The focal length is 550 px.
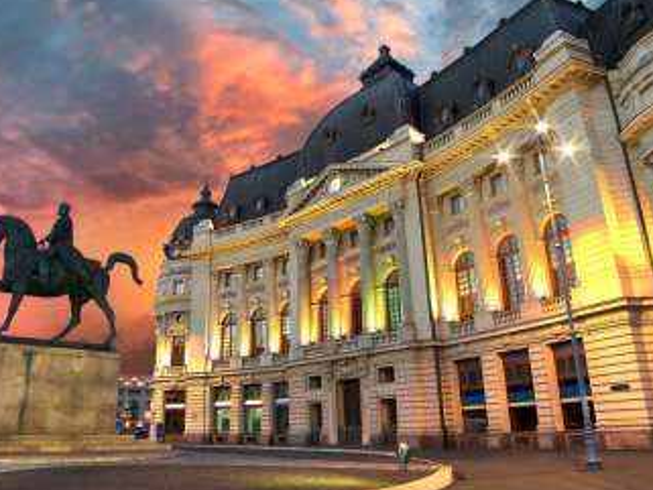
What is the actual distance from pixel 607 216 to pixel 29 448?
26175 mm

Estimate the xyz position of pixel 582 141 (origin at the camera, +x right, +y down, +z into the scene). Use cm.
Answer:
(1317, -537, 2849)

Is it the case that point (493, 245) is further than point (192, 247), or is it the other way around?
point (192, 247)

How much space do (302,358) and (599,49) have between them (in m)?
29.2

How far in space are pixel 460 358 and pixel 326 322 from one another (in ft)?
44.0

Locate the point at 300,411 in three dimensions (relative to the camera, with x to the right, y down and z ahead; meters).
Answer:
(-2.10, 12.79, 42.43)

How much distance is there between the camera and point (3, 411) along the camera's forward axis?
742 inches

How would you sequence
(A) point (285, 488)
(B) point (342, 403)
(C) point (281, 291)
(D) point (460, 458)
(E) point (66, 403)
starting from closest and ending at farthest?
(A) point (285, 488) → (E) point (66, 403) → (D) point (460, 458) → (B) point (342, 403) → (C) point (281, 291)

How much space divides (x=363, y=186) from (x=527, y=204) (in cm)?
1285

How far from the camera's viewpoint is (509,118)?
32725mm

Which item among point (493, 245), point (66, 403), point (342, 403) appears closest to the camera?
point (66, 403)

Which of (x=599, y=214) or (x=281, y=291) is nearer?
(x=599, y=214)

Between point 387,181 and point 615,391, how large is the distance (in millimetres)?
20351

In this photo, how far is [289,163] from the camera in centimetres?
5604

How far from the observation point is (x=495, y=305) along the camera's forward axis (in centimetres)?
3283

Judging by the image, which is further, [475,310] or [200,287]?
[200,287]

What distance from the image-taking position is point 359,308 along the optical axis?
142 ft

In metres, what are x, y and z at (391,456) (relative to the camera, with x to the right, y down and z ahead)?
(2.61, 8.59, 22.62)

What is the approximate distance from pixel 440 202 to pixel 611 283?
576 inches

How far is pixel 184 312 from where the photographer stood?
57.4 m

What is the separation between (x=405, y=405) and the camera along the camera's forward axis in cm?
3484

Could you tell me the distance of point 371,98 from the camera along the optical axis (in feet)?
156

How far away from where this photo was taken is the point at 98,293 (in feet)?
71.8
